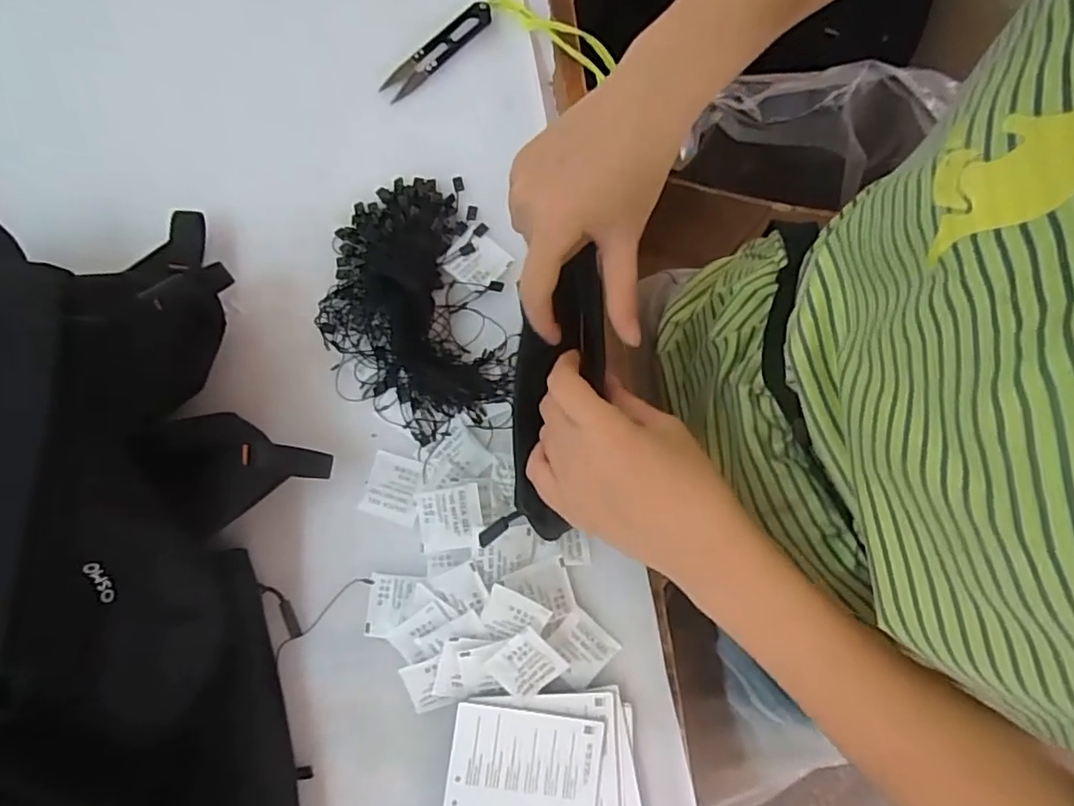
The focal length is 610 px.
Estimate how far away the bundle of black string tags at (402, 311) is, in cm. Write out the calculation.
Opposite edges: (421, 176), (421, 446)
Physical size: about 18.2 cm
Apparent size = 446 - 176 = 270 px
Distance = focal length * physical size / apparent size = 610 * 18.2 / 270 = 41.1 cm
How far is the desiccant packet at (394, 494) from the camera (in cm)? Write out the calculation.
Opposite edges: (407, 457), (386, 520)
Physical size: about 4.4 cm
Apparent size = sqrt((407 - 386)^2 + (520 - 457)^2) = 66 px
Distance = focal length * physical size / apparent size = 610 * 4.4 / 66 = 40.7 cm
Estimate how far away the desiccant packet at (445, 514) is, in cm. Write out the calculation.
Opposite edges: (445, 487), (456, 550)
Physical size: about 4.0 cm
Apparent size = sqrt((456 - 445)^2 + (550 - 487)^2) = 64 px
Distance = focal length * physical size / apparent size = 610 * 4.0 / 64 = 38.1 cm
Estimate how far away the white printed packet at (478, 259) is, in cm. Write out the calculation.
Opposite edges: (460, 236), (501, 282)
Physical size: about 4.4 cm
Apparent size = sqrt((501 - 460)^2 + (282 - 236)^2) = 62 px
Distance = focal length * physical size / apparent size = 610 * 4.4 / 62 = 43.3 cm
